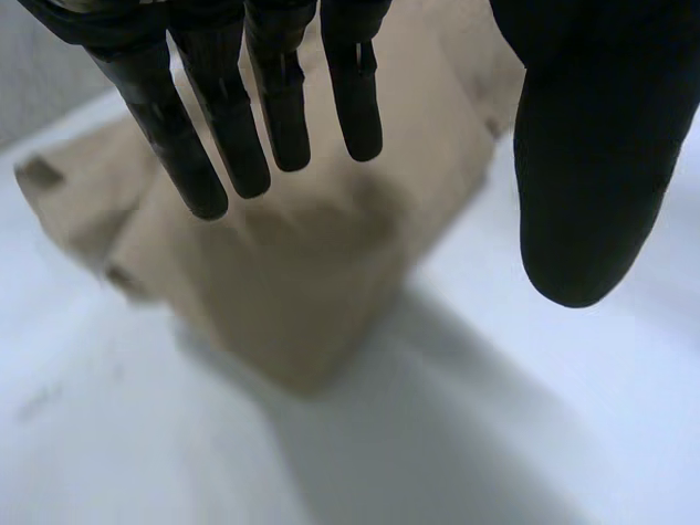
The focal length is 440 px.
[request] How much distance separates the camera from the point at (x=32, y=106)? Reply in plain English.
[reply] I'd say 0.627 m.
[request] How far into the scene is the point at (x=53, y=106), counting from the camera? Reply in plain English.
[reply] 0.639 m or so.
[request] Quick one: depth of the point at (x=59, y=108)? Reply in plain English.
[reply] The camera is 0.644 m from the point at (x=59, y=108).
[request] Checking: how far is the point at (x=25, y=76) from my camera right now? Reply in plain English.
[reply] The camera is 0.608 m from the point at (x=25, y=76).
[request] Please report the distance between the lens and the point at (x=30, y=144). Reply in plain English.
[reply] That's 0.642 m.
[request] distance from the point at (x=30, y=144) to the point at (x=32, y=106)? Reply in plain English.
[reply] I get 0.054 m.
